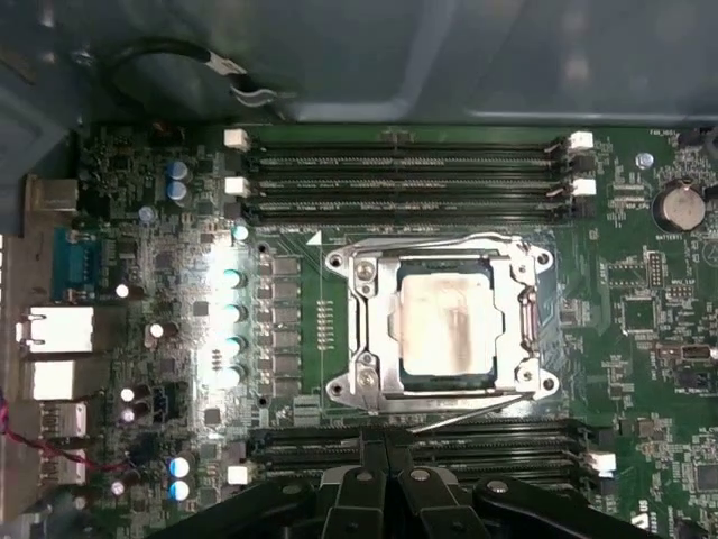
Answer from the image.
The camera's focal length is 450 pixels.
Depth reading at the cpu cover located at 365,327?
Around 19.2cm
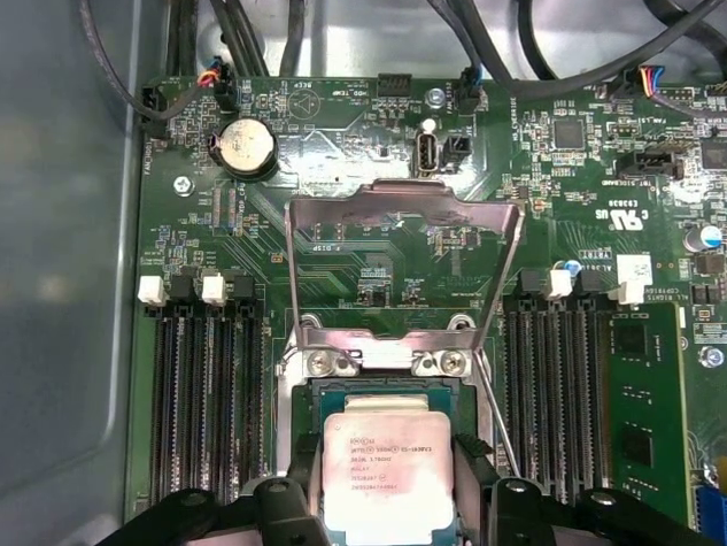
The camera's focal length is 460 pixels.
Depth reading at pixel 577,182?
Around 17.5cm
